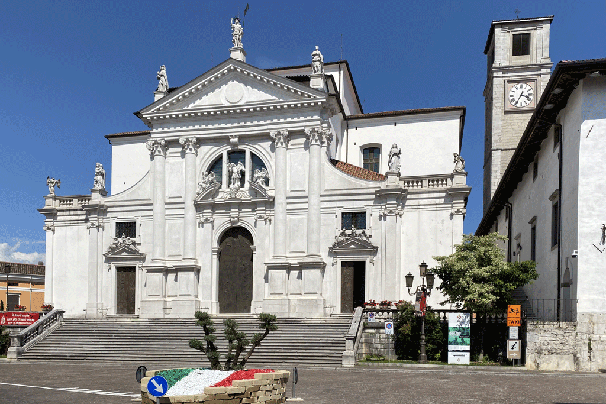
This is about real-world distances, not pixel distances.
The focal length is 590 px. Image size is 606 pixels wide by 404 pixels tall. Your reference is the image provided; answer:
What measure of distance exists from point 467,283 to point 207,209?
18.1 metres

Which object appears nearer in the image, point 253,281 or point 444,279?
point 444,279

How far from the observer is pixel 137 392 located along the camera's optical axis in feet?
58.3

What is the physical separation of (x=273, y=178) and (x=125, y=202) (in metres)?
10.6

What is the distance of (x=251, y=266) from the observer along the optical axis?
3766cm

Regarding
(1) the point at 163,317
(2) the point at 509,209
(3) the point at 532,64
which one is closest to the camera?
(1) the point at 163,317

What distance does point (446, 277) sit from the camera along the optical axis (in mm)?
28469

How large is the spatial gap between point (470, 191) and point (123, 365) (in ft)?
70.2

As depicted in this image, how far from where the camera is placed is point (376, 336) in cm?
2920

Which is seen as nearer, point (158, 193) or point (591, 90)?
point (591, 90)

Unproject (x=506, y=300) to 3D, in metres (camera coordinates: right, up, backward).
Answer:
(9.48, -4.57, -27.30)

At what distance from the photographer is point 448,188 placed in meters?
35.0

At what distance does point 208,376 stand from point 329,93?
81.8ft

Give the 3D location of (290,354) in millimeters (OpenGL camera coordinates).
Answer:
(-586, -7381, -28375)

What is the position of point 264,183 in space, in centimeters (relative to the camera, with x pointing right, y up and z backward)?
(-247, 119, -3800)

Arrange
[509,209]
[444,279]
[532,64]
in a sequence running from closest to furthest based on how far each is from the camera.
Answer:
[444,279] → [509,209] → [532,64]

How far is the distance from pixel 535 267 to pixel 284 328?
1357 cm

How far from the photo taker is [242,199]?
37.7m

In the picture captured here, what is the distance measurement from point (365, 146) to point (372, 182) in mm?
8227

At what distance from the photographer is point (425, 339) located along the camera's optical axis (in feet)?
91.0

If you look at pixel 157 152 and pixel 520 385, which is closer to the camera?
pixel 520 385

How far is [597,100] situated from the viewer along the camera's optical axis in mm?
23484

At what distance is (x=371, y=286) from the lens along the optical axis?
3531 cm
